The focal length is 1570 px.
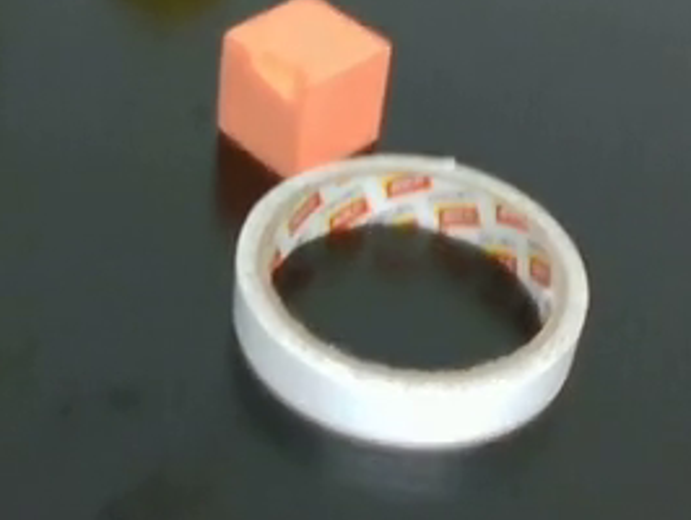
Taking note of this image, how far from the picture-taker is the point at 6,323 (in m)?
0.449

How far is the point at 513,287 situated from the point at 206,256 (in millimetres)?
96

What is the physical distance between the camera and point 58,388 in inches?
17.07

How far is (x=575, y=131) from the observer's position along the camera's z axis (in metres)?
0.559

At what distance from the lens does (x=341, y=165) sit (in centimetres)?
50.2

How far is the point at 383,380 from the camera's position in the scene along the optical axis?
1.428ft

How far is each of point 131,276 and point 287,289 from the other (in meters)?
0.048

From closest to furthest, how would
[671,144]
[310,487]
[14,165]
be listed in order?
[310,487] < [14,165] < [671,144]

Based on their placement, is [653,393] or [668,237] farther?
[668,237]

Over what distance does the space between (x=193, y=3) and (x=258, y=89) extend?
0.091 meters

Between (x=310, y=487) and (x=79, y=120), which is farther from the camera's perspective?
(x=79, y=120)

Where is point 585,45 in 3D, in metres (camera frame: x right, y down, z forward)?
(0.090, -0.081, 0.601)

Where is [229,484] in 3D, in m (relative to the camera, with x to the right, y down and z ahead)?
(-0.031, 0.059, 0.418)

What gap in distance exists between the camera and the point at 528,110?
56.4cm

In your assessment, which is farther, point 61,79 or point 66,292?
point 61,79

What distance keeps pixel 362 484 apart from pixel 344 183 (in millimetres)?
113

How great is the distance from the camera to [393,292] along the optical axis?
0.486 metres

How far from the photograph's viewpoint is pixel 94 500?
407 mm

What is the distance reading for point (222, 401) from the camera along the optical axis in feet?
1.441

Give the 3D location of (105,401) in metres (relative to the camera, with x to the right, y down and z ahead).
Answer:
(-0.066, 0.039, 0.432)

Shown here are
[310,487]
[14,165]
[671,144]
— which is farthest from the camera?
[671,144]

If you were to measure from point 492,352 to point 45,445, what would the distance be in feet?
0.450

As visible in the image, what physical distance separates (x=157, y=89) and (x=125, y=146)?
0.113 feet
